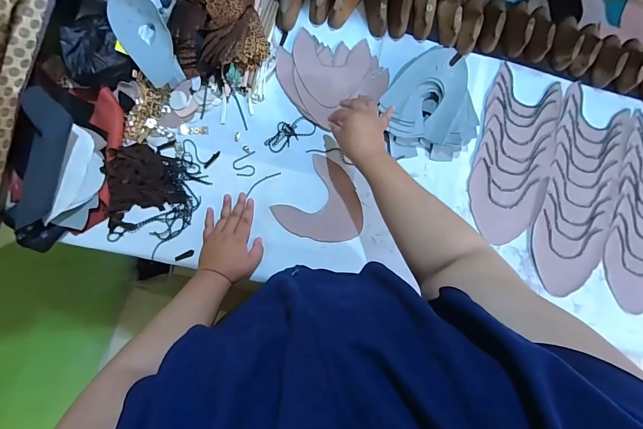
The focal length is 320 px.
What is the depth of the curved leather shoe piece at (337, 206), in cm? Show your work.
Endpoints: (270, 207), (362, 227)
Physical span ≈ 19.1 cm
Span in pixels = √((362 - 270)² + (227 - 207)²) = 94 px
Distance = focal length × physical span / span in pixels = 320 × 19.1 / 94 = 65.0 cm
